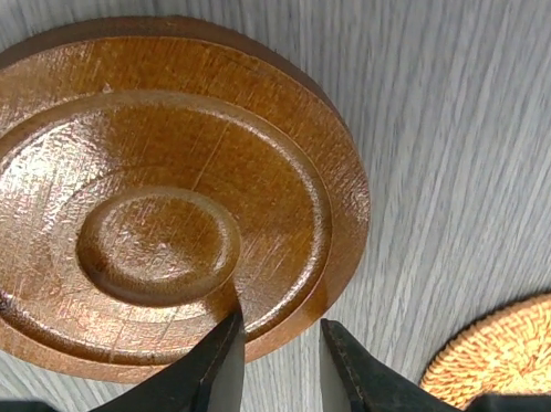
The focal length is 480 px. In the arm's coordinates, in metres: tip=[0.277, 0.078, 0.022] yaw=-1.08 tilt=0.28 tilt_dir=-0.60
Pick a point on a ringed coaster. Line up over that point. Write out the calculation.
Ringed coaster: at (139, 192)
Spot straight below the gripper: (277, 324)
Error right in the image ~ -0.031 m
Error up in the image ~ 0.052 m
Image right, in the arm's axes = (cos(yaw), sin(yaw)) = (cos(-1.08), sin(-1.08)) = (0.471, -0.882)
Image up, in the arm's axes = (-sin(yaw), cos(yaw)) = (0.882, 0.471)
Move = error right * image right + error up * image up = -0.031 * (0.471, -0.882) + 0.052 * (0.882, 0.471) = (0.031, 0.052) m
Goal = tip + move = (0.277, 0.078) + (0.031, 0.052) = (0.308, 0.130) m
Length of the move = sqrt(0.031**2 + 0.052**2) = 0.061 m
Lined up to begin with (within 0.02 m)? 0.061 >= 0.02, so no
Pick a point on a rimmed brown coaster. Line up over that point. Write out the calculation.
Rimmed brown coaster: at (527, 352)
Spot straight below the gripper: (277, 324)
Error right in the image ~ 0.113 m
Error up in the image ~ -0.054 m
Image right, in the arm's axes = (cos(yaw), sin(yaw)) = (cos(-1.08), sin(-1.08)) = (0.471, -0.882)
Image up, in the arm's axes = (-sin(yaw), cos(yaw)) = (0.882, 0.471)
Move = error right * image right + error up * image up = 0.113 * (0.471, -0.882) + (-0.054) * (0.882, 0.471) = (0.006, -0.125) m
Goal = tip + move = (0.277, 0.078) + (0.006, -0.125) = (0.283, -0.047) m
Length of the move = sqrt(0.006**2 + (-0.125)**2) = 0.125 m
Lined up to begin with (within 0.02 m)? 0.125 >= 0.02, so no
